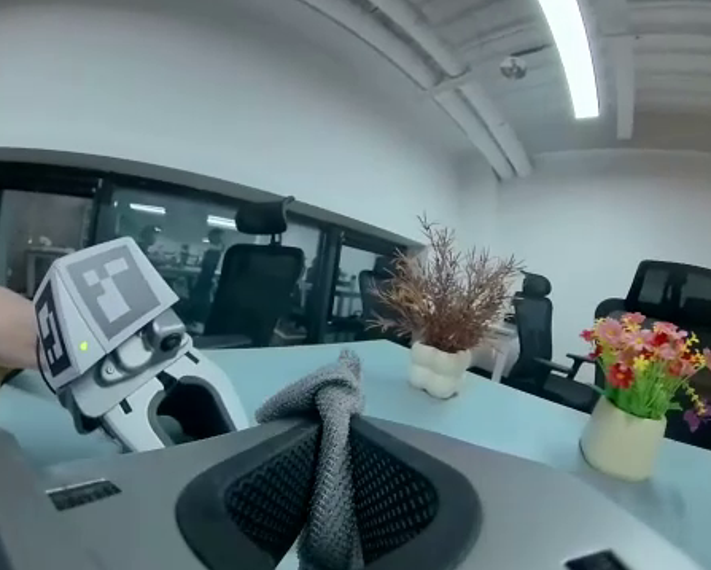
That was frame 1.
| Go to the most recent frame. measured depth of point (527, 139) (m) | 2.50 |
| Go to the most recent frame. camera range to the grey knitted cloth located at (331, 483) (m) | 0.08 |
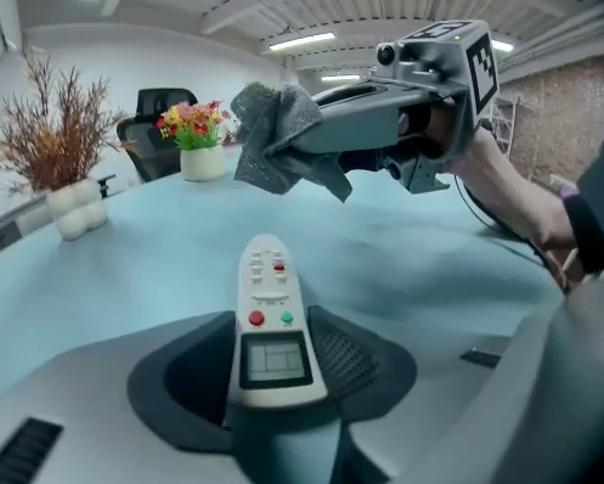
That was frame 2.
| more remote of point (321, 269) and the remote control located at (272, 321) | point (321, 269) |
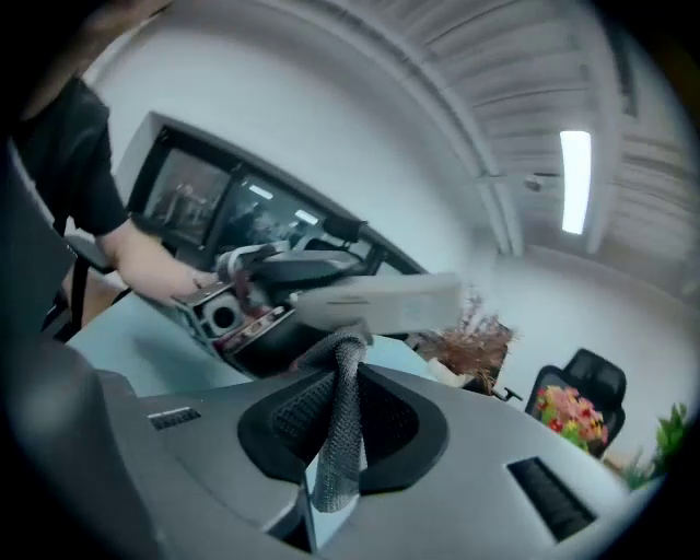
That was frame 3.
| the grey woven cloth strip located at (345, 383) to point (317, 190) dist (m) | 1.62 |
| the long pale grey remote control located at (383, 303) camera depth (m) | 0.11 |
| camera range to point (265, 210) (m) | 1.52 |
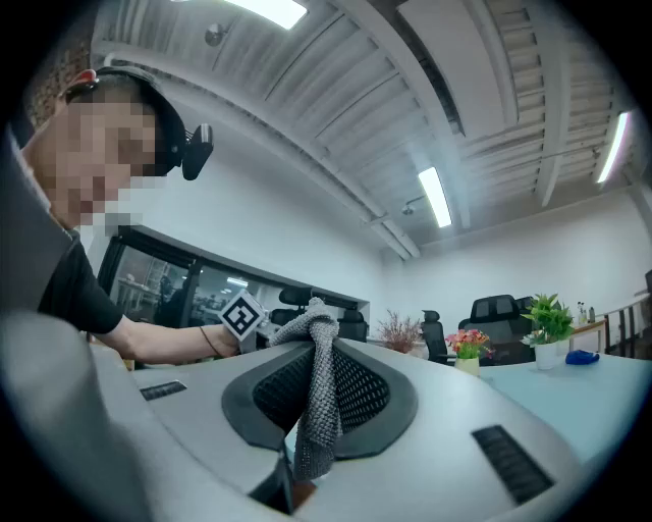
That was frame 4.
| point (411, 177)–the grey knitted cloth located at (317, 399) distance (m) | 3.00 |
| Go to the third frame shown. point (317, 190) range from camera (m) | 1.40 |
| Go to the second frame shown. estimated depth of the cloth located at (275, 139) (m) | 0.10 |
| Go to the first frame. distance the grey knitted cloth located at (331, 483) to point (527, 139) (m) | 3.81 |
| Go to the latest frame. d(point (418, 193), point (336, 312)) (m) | 2.71 |
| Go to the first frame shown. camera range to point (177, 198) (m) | 1.38 |
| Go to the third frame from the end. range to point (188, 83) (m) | 2.05 |
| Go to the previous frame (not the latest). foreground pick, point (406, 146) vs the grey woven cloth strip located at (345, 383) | grey woven cloth strip located at (345, 383) |
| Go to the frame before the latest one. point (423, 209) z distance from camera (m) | 1.94 |
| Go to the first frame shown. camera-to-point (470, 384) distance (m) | 0.45 |
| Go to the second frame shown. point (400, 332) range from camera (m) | 0.12 |
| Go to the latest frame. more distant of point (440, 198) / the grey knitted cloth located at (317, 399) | point (440, 198) |
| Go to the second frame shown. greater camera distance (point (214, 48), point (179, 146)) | point (214, 48) |
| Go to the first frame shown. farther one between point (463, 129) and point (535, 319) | point (463, 129) |
